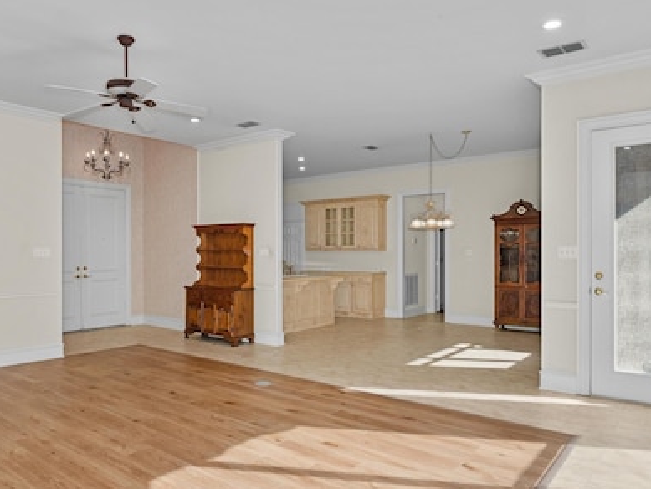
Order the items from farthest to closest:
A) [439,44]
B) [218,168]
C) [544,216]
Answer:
1. [218,168]
2. [544,216]
3. [439,44]

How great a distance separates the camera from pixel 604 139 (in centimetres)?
478

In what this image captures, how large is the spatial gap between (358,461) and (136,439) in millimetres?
1508

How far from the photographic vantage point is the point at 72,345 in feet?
21.6

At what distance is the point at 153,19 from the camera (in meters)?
3.53

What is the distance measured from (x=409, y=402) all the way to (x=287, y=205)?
25.7ft

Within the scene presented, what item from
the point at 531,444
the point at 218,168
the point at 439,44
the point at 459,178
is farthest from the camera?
the point at 459,178

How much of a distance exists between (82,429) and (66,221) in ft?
17.0

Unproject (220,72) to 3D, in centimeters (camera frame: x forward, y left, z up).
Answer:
(467, 99, 159)

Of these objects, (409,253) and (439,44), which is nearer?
(439,44)

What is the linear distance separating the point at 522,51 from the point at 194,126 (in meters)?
3.90

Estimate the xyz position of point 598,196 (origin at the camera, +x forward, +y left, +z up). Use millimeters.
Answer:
(4793, -2331, 405)

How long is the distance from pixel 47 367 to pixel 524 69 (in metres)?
5.69

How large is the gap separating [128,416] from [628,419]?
385cm

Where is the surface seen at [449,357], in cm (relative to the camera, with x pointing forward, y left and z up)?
(637, -146, -138)

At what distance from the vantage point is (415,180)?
32.4 feet

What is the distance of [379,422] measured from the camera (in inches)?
151

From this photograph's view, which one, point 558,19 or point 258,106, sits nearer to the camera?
point 558,19

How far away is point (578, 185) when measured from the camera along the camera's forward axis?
486 cm

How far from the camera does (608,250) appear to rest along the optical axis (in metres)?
4.74

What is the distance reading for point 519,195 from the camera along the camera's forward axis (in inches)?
357

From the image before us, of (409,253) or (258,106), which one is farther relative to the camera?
(409,253)

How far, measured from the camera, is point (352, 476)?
2912 millimetres
